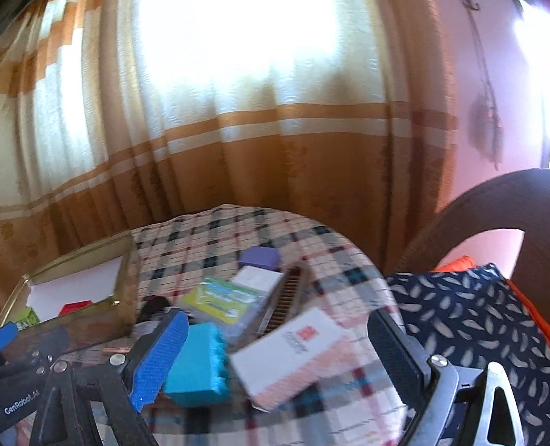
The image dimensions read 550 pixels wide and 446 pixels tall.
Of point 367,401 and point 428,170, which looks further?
point 428,170

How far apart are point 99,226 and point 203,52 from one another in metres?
0.799

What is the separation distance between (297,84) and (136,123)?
46.7 cm

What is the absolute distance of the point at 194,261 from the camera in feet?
1.055

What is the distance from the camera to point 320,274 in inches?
9.55

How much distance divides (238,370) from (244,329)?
0.156ft

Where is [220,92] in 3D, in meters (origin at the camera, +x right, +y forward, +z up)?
(-0.117, 0.440, 0.287)

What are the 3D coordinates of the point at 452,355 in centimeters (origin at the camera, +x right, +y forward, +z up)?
(19.9, 16.8, -14.0)

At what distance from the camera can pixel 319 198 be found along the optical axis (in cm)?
51.3

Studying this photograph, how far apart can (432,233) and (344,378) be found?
308mm

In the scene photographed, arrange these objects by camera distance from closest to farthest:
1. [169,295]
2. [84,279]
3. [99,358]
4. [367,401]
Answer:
[367,401]
[99,358]
[169,295]
[84,279]

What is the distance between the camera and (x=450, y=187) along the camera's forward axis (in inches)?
14.19

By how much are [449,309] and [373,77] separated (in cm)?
40.6

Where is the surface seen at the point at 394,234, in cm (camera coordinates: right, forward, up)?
(24.9, 44.0, -2.0)

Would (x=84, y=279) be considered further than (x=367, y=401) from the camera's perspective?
Yes

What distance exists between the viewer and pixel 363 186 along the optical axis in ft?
1.593

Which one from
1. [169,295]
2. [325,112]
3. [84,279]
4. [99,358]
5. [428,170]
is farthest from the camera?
[325,112]

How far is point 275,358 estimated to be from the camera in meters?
0.137

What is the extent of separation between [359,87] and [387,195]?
231 mm

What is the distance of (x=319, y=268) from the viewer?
0.253 meters

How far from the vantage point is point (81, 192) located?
0.729 metres

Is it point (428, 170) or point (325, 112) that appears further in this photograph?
point (325, 112)

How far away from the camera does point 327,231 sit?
320 mm
